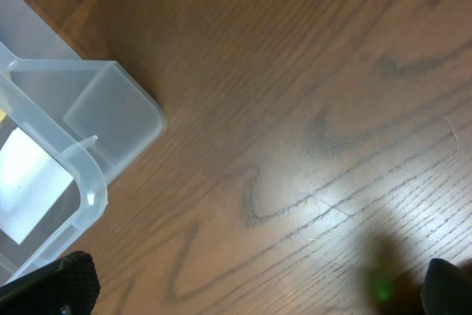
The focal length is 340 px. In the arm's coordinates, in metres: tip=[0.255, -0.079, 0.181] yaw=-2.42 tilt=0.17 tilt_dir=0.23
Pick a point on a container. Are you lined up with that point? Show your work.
Container: pixel (72, 98)
Where the gripper would land: (291, 120)
Error right in the image ≈ -0.189 m
Error up in the image ≈ 0.012 m
Image right, in the arm's axes = (cos(yaw), sin(yaw)) = (cos(-2.42), sin(-2.42)) = (-0.751, -0.661)
Image up, in the arm's axes = (-sin(yaw), cos(yaw)) = (0.661, -0.751)
Move = error right × image right + error up × image up = -0.189 × (-0.751, -0.661) + 0.012 × (0.661, -0.751) = (0.150, 0.116) m
Goal = tip + move = (0.255, -0.079) + (0.150, 0.116) = (0.405, 0.037) m
Length of the move = √(0.150² + 0.116²) = 0.190 m
Lined up (within 0.02 m)? 0.190 ≥ 0.02, so no
